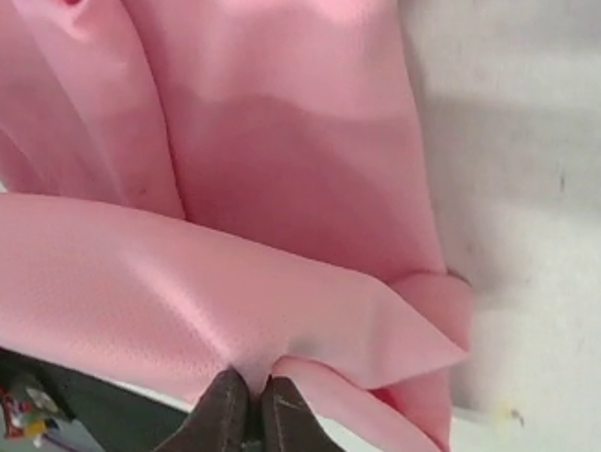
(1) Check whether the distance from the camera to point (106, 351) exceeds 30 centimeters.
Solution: No
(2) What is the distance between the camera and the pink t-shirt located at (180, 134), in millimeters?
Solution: 229 millimeters
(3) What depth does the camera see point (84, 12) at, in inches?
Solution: 7.6 inches
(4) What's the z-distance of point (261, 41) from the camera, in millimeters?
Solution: 191 millimeters
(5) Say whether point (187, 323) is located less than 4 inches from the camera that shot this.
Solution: No
